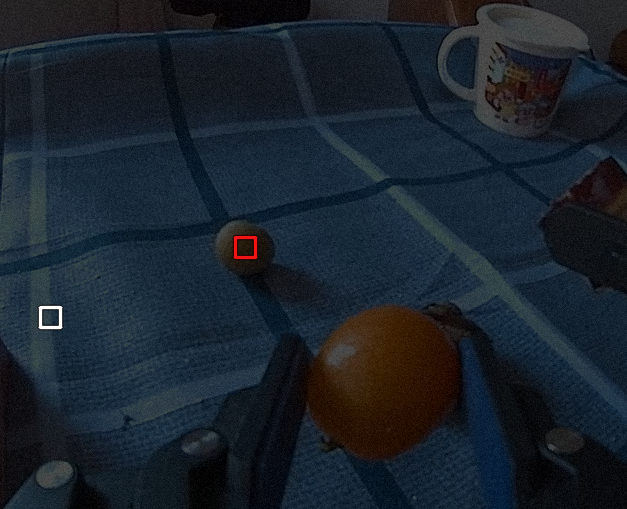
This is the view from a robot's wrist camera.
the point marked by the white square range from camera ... 20.5cm
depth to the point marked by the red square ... 22.8cm
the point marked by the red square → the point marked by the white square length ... 9.9cm
